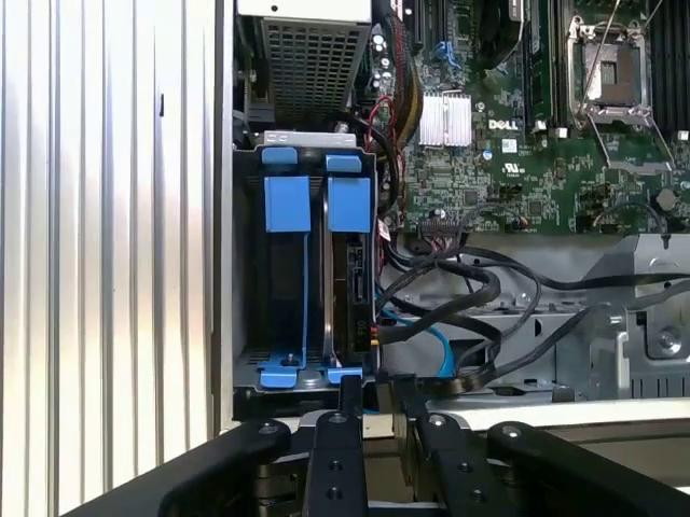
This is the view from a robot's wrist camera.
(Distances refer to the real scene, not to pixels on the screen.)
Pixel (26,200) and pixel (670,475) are 0.446m apart.
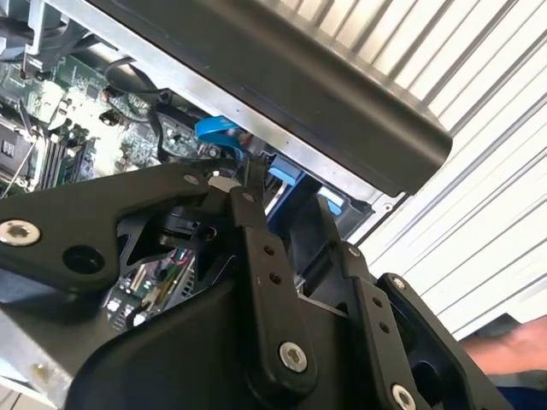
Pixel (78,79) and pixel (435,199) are 0.377m apart.
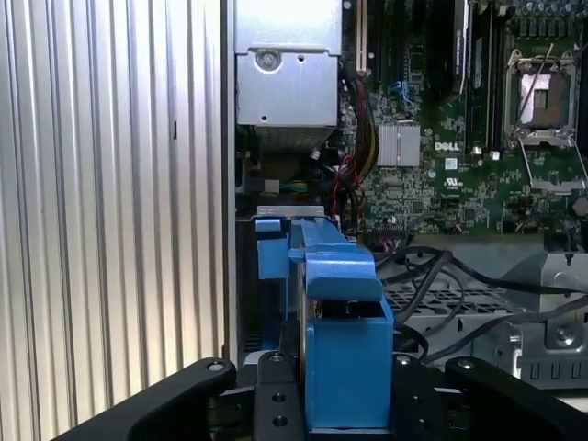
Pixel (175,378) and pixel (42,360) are 0.378m apart.
